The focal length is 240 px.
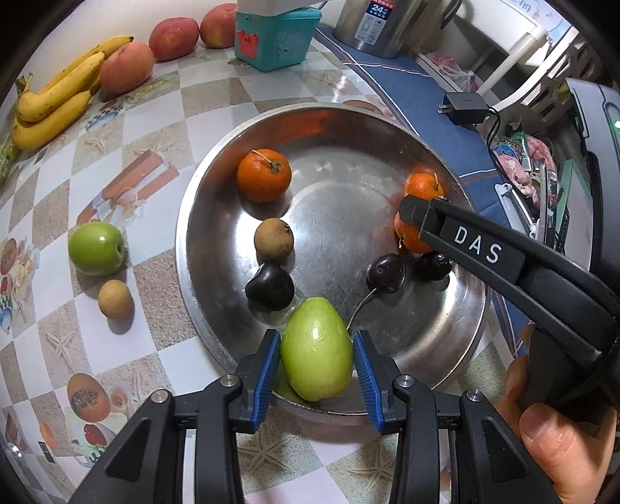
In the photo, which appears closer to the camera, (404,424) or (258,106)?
(404,424)

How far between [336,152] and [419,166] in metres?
0.078

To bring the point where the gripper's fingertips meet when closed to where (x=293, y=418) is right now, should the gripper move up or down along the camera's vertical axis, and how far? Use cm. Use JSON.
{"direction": "down", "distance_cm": 6.2}

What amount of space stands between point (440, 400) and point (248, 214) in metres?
0.155

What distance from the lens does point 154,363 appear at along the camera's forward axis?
0.403ft

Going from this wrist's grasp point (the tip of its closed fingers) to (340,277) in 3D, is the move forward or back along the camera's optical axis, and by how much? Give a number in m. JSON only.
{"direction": "forward", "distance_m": 0.035}

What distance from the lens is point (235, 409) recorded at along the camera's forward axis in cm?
6.4

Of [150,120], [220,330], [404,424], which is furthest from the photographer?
[150,120]

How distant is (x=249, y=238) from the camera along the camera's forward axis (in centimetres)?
15.6

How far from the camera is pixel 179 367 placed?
5.00 inches

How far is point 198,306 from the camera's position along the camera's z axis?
11.0 centimetres

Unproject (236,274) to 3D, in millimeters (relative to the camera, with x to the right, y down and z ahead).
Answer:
(-50, 1, 147)

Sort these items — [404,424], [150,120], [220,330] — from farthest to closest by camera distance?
[150,120]
[220,330]
[404,424]

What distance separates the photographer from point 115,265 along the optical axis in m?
0.114

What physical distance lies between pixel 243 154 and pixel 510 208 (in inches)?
13.79

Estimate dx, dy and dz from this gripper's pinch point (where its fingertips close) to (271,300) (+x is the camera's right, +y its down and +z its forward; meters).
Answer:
(-0.024, -0.019, 0.004)

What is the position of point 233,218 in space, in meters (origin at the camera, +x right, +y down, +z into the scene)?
(-0.055, -0.037, 0.152)

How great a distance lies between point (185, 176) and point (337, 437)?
22.3 centimetres

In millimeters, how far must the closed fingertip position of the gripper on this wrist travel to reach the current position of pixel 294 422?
66

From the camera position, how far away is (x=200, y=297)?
0.372ft

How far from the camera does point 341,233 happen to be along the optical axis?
0.569 ft

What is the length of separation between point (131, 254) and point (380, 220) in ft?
0.632

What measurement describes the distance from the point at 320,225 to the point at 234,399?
13.2 cm

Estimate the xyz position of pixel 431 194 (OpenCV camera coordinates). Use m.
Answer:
(0.095, -0.063, 0.168)

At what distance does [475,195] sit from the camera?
22.9cm

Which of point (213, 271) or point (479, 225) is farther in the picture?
point (213, 271)
